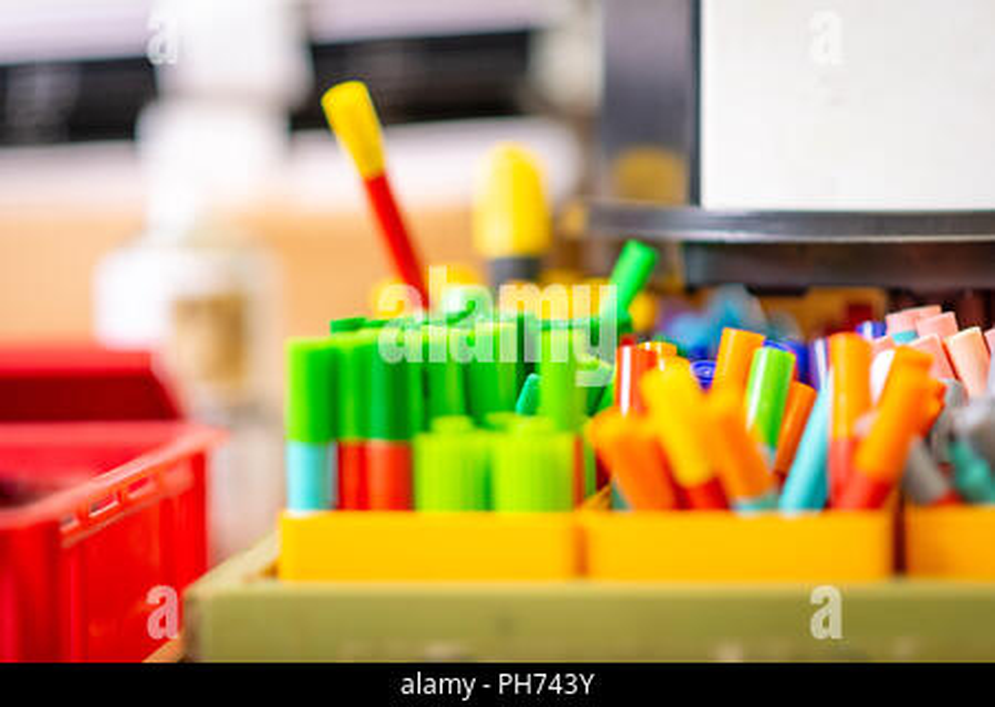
[request] Is the green marker at x=310, y=425 small enough across to fit a 0.034 metres opening?
[reply] Yep
[request] In the real world, how wide is the orange marker at x=847, y=405?
[reply] The orange marker at x=847, y=405: about 0.012 metres.
[request] I'm curious how wide the marker pen at x=392, y=420 is.
[reply] About 0.017 metres, judging by the image.
[request] What's the spatial distance between the orange marker at x=847, y=405 and the yellow plastic container at x=737, y=546?
[reply] Around 0.058 metres.
[request] Tell me how long the yellow plastic container at x=737, y=546 is, end to end.
[reply] I'd guess 0.091 metres.
[request] How far is the colored pen at x=374, y=173 away from the marker pen at x=392, y=420?
[reply] About 0.194 metres apart.
